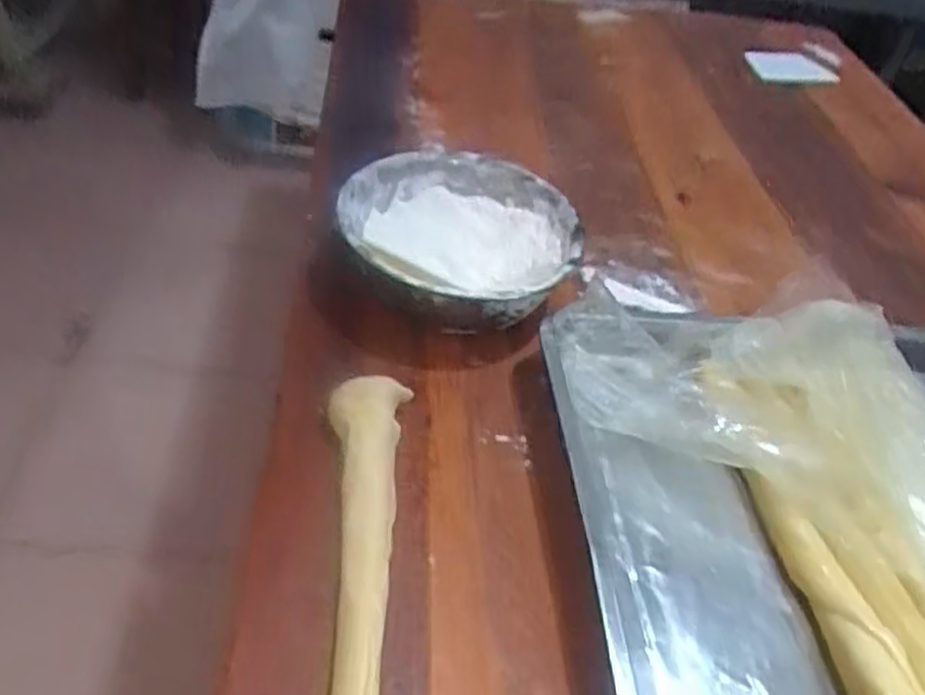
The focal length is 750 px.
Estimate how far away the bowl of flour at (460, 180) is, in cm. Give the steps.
Edges: (338, 230), (584, 232)
Physical size ≈ 23.6 cm
Size in pixels = sqrt((584 - 338)^2 + (232 - 230)^2) = 246 px
Distance from the camera = focal length * physical size / size in pixels = 750 * 23.6 / 246 = 72.0 cm
